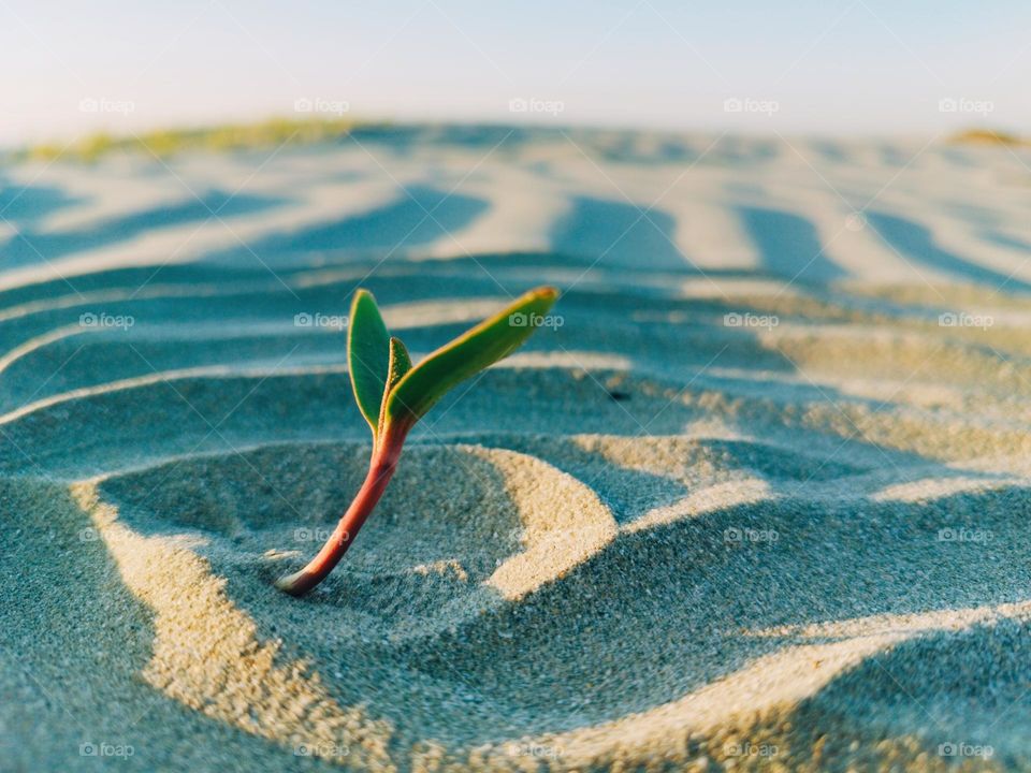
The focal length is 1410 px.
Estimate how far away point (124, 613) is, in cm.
22.3
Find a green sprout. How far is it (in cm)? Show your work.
Pixel: (407, 398)
Edge pixels: (276, 585), (540, 287)
Span in the image = √((540 - 276)² + (585 - 287)²) = 398 px
Real span ≈ 6.0 cm
Distance = focal length × real span / span in the image = 1410 × 6.0 / 398 = 21.3 cm
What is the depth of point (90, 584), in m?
0.234
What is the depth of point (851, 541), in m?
0.254
